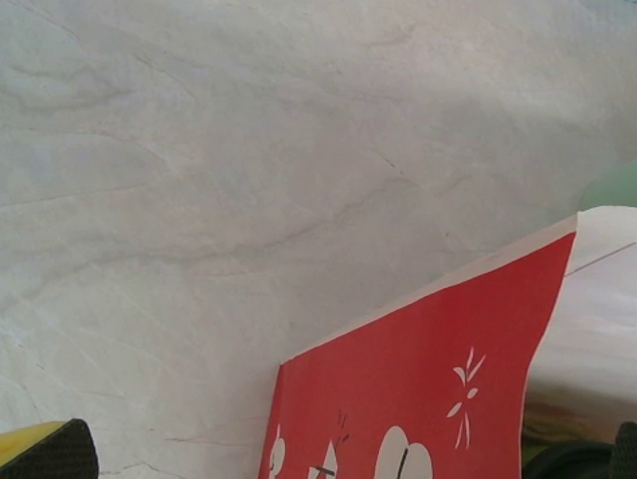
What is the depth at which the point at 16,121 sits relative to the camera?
334 millimetres

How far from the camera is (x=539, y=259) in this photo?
0.093 meters

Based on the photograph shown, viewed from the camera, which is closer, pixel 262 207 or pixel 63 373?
pixel 63 373

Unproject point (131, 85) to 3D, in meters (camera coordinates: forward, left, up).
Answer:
(0.363, 0.125, 0.103)

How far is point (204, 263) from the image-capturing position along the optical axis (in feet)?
1.104

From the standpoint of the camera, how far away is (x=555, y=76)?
48.4 cm

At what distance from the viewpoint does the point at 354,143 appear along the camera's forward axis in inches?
15.62

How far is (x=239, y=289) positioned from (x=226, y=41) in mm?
188

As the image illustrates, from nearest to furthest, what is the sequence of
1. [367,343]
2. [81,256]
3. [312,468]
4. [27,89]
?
[367,343]
[312,468]
[81,256]
[27,89]

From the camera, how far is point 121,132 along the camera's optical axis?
0.350 m

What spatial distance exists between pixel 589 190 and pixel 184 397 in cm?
36.4

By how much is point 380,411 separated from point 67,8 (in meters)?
0.354

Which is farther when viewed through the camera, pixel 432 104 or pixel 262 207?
pixel 432 104

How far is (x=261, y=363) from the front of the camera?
0.326 meters

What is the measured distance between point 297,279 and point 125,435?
0.445ft

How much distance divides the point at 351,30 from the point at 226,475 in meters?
0.342

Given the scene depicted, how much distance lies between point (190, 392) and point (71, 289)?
0.295 feet

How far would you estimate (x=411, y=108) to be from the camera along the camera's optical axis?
1.388 feet

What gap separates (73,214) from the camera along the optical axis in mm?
325

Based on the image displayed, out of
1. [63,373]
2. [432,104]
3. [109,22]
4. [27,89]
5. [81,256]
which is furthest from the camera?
[432,104]

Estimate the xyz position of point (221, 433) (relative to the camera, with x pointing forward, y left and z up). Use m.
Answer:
(0.306, 0.056, -0.113)

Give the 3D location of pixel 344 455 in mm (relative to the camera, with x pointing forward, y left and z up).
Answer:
(172, -9, -71)
